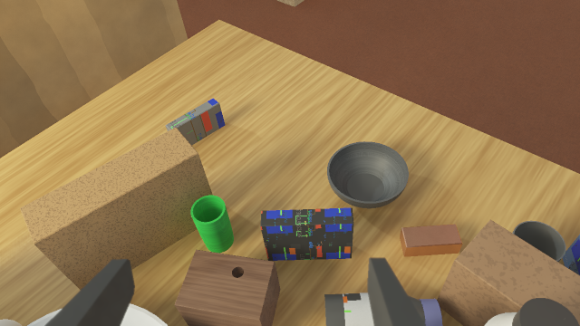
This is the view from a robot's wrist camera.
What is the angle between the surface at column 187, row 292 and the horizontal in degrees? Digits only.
0
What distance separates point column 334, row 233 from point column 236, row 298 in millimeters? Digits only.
104
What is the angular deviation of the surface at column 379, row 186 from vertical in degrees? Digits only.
88
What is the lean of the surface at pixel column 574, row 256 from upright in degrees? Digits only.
0
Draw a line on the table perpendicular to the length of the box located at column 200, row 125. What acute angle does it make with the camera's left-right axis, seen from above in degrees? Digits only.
54
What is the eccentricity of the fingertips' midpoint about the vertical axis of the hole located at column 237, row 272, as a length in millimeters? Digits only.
123
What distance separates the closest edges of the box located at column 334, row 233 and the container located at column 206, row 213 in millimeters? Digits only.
36
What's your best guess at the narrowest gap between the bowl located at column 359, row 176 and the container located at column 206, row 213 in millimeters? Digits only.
109
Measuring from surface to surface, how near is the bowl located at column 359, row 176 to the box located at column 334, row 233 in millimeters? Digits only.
30
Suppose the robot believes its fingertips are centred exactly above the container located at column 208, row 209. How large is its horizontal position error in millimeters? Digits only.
196
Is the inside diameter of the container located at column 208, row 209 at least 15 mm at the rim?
Yes
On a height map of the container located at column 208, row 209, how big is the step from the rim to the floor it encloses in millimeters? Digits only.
54
